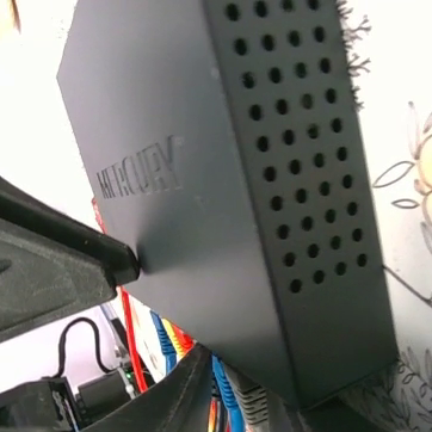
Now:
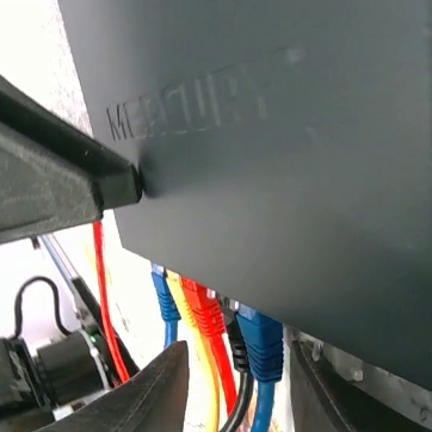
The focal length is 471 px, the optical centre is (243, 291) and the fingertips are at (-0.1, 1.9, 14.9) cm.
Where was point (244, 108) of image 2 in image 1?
[163, 178]
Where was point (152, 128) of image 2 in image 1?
[122, 190]
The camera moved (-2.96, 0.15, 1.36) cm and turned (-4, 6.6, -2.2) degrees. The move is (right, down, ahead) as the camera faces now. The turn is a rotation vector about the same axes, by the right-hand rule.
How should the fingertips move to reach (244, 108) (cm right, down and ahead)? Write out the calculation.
Match in image 1: (163, 178)
Lens distortion: small
Without the rotation = (163, 178) rotated by (4, -6.6, 2.2) degrees = (109, 135)
Parallax in x = 109 - 244 = -135 px
Pixels from centre = 109 - 243 = -134 px
Depth = (focal length * move right - pixels from centre * move ahead) / parallax = (471 * (-2.96) - (-134) * 1.36) / (-135) = (-1394.16 - (-182.24)) / (-135) = -1211.92 / (-135) = 9.0 cm
Right of the camera = (x - centre x) * depth / focal length = (244 - 243) * 9.0 / 471 = 0.0 cm
Down from the camera = (y - centre y) * depth / focal length = (108 - 291) * 9.0 / 471 = -3.5 cm
Offset = (right, down, depth) - fingertips = (0.0, -3.5, 9.0) - (-0.1, 1.9, 14.9) = (0.1, -5.4, -5.9) cm
Between the fingers? no
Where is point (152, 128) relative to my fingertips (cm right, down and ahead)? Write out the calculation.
Match in image 1: (122, 190)
Lens distortion: small
Without the rotation = (122, 190) rotated by (4, -6.6, 2.2) degrees = (64, 145)
Parallax in x = 64 - 152 = -88 px
Pixels from centre = 64 - 243 = -179 px
Depth = (focal length * move right - pixels from centre * move ahead) / parallax = (471 * (-2.96) - (-179) * 1.36) / (-88) = (-1394.16 - (-243.44)) / (-88) = -1150.72 / (-88) = 13.1 cm
Right of the camera = (x - centre x) * depth / focal length = (152 - 243) * 13.1 / 471 = -2.5 cm
Down from the camera = (y - centre y) * depth / focal length = (128 - 291) * 13.1 / 471 = -4.5 cm
Offset = (right, down, depth) - fingertips = (-2.5, -4.5, 13.1) - (-0.1, 1.9, 14.9) = (-2.4, -6.4, -1.8) cm
Between the fingers? no
